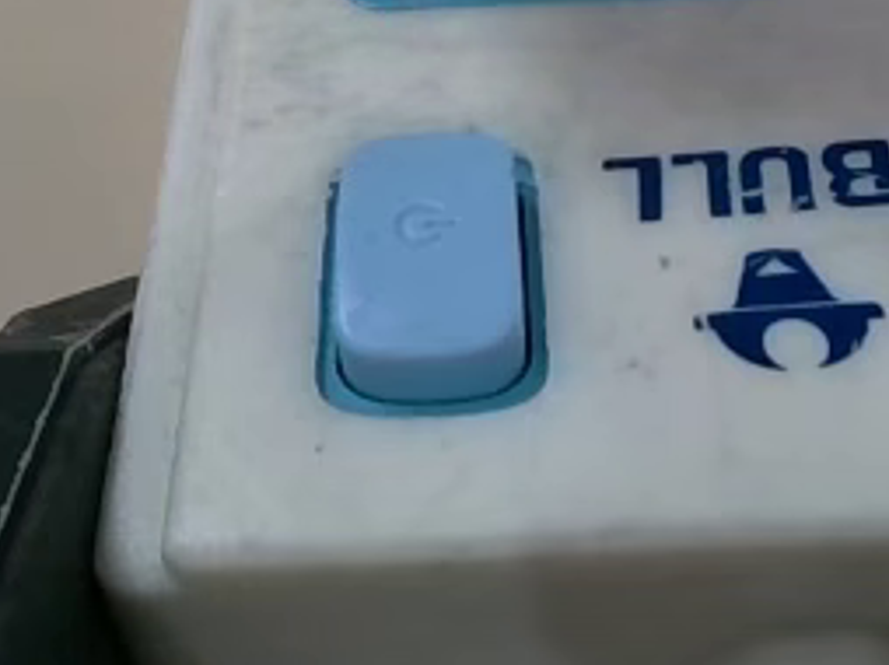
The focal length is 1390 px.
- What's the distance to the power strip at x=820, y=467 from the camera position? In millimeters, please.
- 70 mm
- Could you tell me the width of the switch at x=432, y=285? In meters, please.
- 0.01 m
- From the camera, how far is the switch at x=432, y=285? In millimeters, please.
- 75 mm
